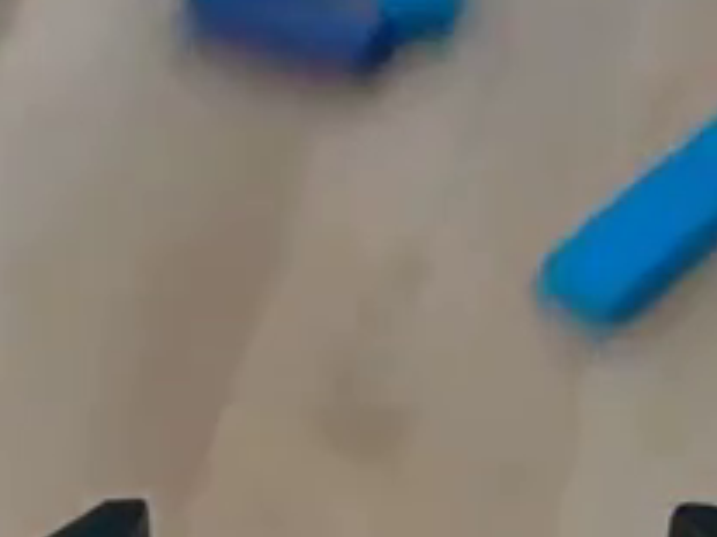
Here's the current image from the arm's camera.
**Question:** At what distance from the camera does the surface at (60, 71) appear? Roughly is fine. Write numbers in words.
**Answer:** Four hundred eight millimetres

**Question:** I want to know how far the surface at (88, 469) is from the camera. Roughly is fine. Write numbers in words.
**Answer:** Three hundred millimetres

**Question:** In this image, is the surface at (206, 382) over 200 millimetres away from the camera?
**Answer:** Yep

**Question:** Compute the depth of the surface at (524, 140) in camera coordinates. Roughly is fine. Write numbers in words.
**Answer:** Three hundred fifty millimetres

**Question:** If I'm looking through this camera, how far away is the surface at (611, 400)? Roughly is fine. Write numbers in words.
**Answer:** Two hundred eighty-eight millimetres

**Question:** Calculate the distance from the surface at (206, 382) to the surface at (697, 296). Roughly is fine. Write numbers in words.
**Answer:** One hundred thirty-six millimetres

